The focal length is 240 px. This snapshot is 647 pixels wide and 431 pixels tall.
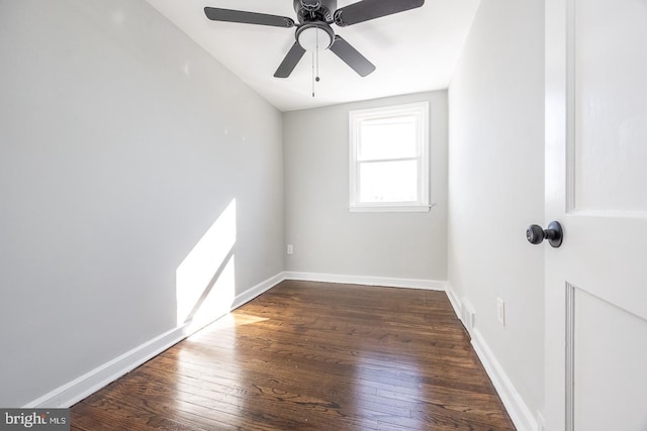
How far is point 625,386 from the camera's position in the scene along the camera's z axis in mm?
453

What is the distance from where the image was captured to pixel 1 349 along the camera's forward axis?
1.01 m

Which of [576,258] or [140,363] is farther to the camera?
[140,363]

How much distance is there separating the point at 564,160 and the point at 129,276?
6.78ft

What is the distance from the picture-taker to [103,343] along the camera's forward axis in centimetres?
136

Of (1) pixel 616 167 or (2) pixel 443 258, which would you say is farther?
(2) pixel 443 258

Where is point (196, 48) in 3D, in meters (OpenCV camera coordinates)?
(-1.03, -1.36, 1.97)

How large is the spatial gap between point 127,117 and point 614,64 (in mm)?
2054

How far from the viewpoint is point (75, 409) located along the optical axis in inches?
46.8

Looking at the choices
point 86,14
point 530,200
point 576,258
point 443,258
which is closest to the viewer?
point 576,258

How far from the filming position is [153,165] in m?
1.62

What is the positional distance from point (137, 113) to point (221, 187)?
85 centimetres

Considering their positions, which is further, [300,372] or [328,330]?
[328,330]

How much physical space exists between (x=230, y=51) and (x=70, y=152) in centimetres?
148

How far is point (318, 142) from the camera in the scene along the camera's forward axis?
327 cm

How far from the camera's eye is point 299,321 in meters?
2.11

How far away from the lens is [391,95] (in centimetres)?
294

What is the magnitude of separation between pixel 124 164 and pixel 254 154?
4.68 feet

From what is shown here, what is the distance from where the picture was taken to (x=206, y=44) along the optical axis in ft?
6.57

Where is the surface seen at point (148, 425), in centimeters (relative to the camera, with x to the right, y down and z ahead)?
(-79, 95, 109)

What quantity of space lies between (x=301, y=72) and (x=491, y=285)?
2.37 meters

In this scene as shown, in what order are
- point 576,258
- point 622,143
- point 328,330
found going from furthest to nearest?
point 328,330 > point 576,258 > point 622,143

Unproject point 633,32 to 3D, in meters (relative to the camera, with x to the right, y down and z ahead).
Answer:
(0.56, -0.33, 0.43)
